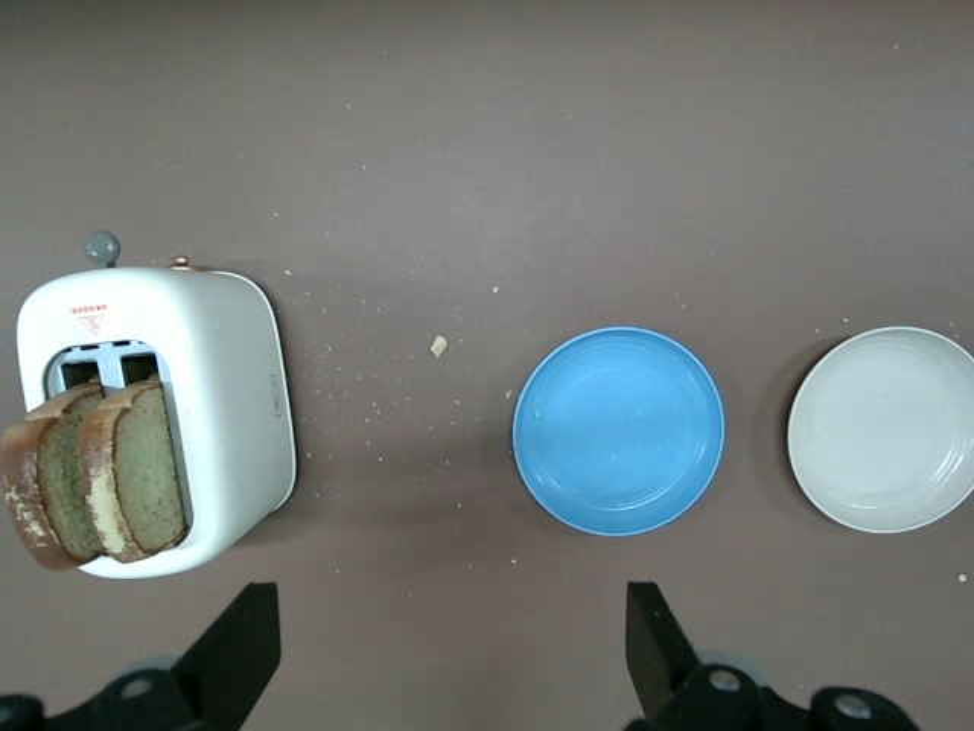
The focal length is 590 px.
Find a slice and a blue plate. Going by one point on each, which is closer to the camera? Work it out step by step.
Slice: at (41, 472), depth ≈ 34.3 cm
Blue plate: at (620, 411), depth ≈ 56.3 cm
Comparison: 34.3 < 56.3
Closer to the camera: slice
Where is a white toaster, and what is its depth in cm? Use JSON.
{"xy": [184, 323], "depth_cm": 40.3}
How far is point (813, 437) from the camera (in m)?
0.558
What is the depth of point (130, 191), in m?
0.544
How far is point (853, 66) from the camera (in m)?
0.534
